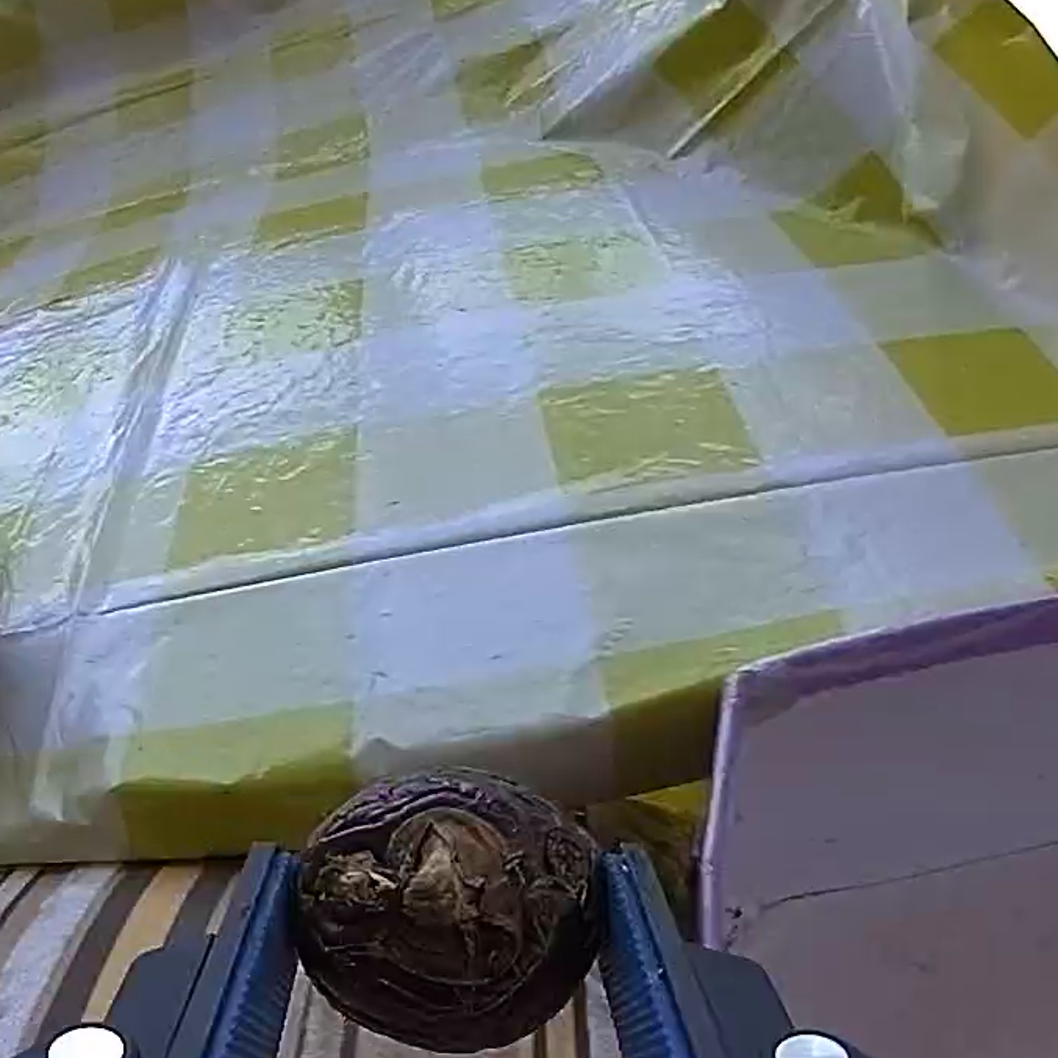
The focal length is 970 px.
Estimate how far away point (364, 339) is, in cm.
33.6
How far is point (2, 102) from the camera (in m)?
0.58
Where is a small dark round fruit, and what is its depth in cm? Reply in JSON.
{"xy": [450, 922], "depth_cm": 10.5}
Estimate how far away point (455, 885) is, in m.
0.11
